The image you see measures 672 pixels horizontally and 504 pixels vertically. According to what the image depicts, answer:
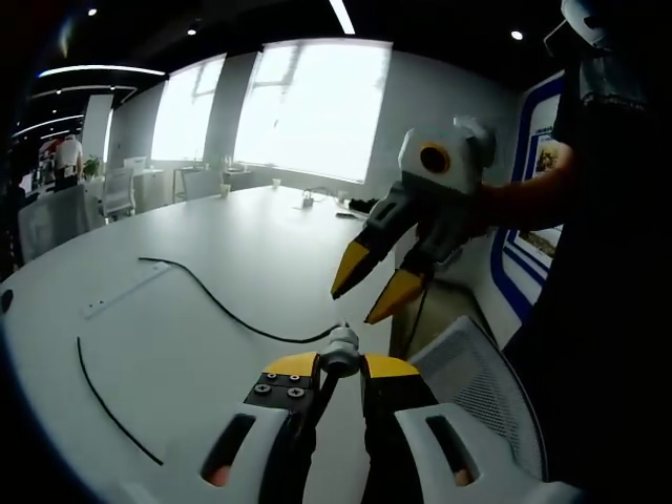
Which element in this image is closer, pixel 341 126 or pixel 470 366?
pixel 470 366

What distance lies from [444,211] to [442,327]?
1.986 meters

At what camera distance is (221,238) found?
27.85 inches

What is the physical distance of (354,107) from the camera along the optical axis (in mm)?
2143

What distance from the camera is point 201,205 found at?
1054mm

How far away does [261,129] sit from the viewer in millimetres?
2529

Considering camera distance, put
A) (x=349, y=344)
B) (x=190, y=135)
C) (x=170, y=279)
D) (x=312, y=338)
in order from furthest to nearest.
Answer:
(x=190, y=135)
(x=170, y=279)
(x=312, y=338)
(x=349, y=344)

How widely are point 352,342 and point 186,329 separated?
369 mm

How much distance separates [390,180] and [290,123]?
57.08 inches

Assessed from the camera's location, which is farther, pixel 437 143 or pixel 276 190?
pixel 276 190

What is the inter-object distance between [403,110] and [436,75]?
643mm

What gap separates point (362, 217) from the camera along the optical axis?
4.661 ft

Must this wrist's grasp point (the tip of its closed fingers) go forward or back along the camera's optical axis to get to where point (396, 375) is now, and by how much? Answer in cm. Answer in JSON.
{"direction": "back", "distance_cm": 3.2}

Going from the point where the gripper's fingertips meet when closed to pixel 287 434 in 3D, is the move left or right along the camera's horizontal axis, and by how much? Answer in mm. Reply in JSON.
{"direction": "left", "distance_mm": 20}

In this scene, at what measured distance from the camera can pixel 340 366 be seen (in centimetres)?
10.2

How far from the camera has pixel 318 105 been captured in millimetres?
2239

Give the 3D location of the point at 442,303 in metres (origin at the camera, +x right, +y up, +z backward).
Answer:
(1.124, -0.535, -2.208)

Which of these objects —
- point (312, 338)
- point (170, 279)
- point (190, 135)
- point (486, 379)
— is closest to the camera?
point (486, 379)

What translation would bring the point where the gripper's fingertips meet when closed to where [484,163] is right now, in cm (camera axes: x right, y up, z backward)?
(12.8, 14.2, -4.2)

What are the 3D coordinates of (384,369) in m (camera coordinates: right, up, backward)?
(0.020, -0.052, -0.090)

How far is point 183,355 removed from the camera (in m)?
0.272

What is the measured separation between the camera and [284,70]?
2161mm

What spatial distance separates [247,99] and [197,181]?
2109 millimetres

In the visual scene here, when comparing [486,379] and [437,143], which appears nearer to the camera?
[437,143]

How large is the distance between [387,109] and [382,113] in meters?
0.079

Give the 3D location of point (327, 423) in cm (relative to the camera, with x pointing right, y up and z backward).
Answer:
(-1.7, -23.1, -24.0)

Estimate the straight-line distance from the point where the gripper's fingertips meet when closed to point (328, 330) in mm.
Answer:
322
